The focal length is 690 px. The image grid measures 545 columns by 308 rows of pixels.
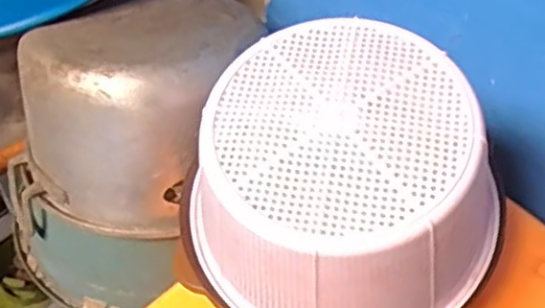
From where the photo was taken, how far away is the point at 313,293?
1.284 feet

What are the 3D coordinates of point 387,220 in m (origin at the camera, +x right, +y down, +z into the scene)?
(0.061, 0.035, 0.366)

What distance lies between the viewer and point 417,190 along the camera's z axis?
37.3cm

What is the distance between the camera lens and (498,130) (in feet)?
2.098

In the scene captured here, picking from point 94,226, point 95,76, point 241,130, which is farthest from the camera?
point 94,226

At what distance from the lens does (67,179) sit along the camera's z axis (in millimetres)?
604

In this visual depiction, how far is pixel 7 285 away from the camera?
1837 mm

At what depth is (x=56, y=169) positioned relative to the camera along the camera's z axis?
609 millimetres

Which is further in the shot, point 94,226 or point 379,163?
point 94,226

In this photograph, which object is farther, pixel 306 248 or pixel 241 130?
pixel 241 130

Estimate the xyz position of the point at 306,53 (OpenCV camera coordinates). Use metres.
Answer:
(0.021, -0.062, 0.429)

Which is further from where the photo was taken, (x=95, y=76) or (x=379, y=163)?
(x=95, y=76)

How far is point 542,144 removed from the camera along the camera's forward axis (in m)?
0.618

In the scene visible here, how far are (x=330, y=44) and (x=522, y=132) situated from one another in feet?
0.899

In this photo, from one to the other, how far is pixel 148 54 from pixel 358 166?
24.9cm

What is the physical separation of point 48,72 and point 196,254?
0.655ft

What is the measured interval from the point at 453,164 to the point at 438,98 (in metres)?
0.045

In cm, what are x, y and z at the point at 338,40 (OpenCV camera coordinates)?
(4.1, -7.0, 43.2)

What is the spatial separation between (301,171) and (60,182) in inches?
12.14

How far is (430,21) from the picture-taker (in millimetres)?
633

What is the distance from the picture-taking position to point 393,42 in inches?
16.87

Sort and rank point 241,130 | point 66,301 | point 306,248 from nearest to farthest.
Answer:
point 306,248
point 241,130
point 66,301

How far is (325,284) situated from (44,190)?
1.120 ft
